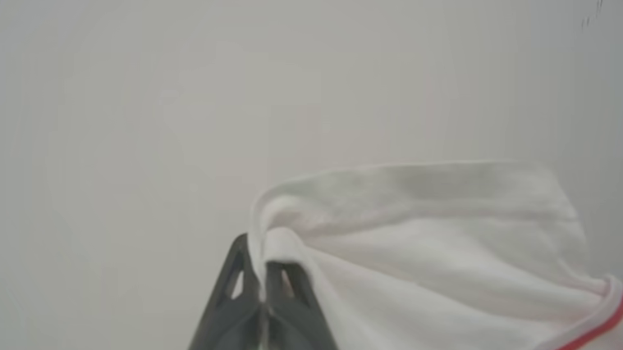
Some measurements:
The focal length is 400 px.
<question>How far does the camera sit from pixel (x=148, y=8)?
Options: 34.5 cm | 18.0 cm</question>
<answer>34.5 cm</answer>
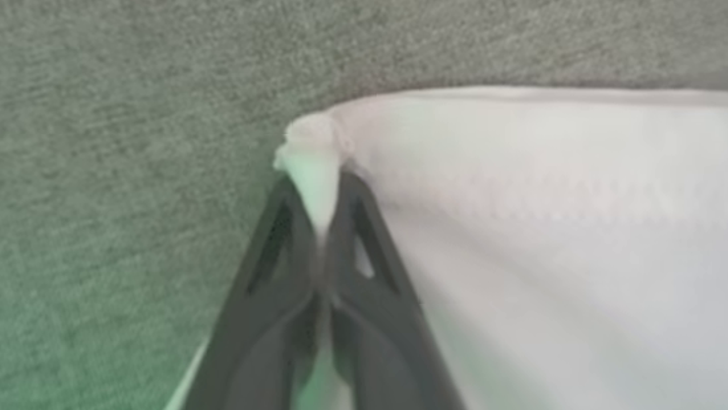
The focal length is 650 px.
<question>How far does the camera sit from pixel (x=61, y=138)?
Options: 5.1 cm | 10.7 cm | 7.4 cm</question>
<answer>10.7 cm</answer>
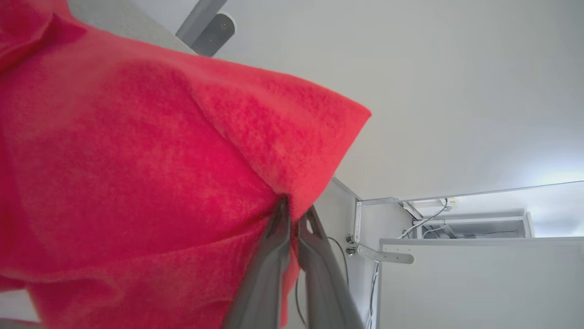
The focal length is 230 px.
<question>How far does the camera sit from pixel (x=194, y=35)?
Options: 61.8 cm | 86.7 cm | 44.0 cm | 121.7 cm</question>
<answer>44.0 cm</answer>
